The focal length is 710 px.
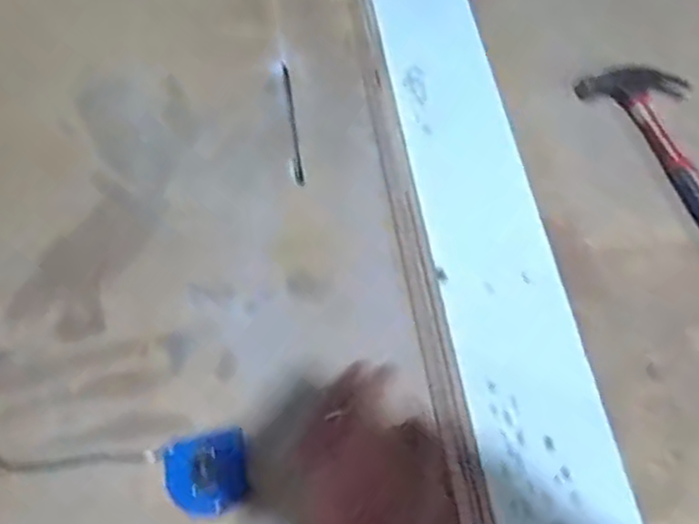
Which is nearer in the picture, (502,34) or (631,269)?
(631,269)

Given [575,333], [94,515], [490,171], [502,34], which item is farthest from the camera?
[502,34]

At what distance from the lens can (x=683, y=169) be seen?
763 millimetres

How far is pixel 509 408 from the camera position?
0.629 meters

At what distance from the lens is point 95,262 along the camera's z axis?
681 millimetres

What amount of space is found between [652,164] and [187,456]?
56.1 cm

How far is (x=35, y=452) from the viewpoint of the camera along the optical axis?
23.76 inches

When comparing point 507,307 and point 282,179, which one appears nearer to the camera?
point 507,307

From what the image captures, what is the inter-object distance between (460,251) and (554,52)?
0.312 meters

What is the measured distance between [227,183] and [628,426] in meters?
0.443

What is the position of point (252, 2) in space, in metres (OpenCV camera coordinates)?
(-0.122, -0.328, 0.883)

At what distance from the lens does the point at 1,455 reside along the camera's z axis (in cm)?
59.8

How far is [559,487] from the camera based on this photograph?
603 millimetres

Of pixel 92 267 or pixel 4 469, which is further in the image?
pixel 92 267

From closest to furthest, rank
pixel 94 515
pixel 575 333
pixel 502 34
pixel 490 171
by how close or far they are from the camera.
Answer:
pixel 94 515, pixel 575 333, pixel 490 171, pixel 502 34

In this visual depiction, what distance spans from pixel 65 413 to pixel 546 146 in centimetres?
55.0

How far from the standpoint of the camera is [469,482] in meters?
0.566

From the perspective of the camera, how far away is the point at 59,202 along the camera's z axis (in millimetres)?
694

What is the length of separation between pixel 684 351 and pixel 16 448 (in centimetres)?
60.1

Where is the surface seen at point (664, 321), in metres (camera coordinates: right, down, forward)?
(0.300, 0.056, 0.686)

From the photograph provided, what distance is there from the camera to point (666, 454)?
63.1 cm

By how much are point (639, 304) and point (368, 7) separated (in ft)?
1.536

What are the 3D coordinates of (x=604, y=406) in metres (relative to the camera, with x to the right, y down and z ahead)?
(0.226, 0.128, 0.640)
